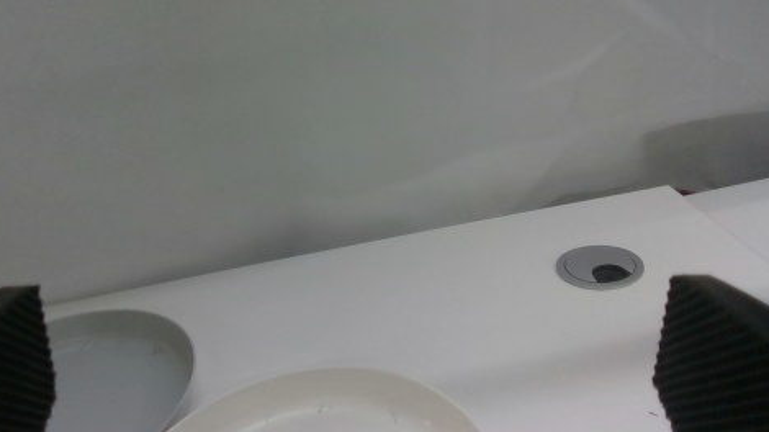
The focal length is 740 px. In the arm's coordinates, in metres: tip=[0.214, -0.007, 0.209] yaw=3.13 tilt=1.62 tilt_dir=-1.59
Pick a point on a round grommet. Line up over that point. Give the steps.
Round grommet: at (601, 269)
Going straight down, the gripper lands: below the picture
Error right in the picture ~ 0.154 m
Error up in the picture ~ 0.368 m
Picture right, in the arm's axes = (cos(yaw), sin(yaw)) = (cos(3.13), sin(3.13)) = (-1.000, 0.012)
Picture up, in the arm's axes = (-sin(yaw), cos(yaw)) = (-0.012, -1.000)
Move = error right * picture right + error up * picture up = 0.154 * (-1.000, 0.012) + 0.368 * (-0.012, -1.000) = (-0.158, -0.366) m
Target = tip + move = (0.214, -0.007) + (-0.158, -0.366) = (0.056, -0.373) m
Distance to move = sqrt((-0.158)**2 + (-0.366)**2) = 0.399 m
Already lined up (within 0.02 m)? 0.399 >= 0.02, so no
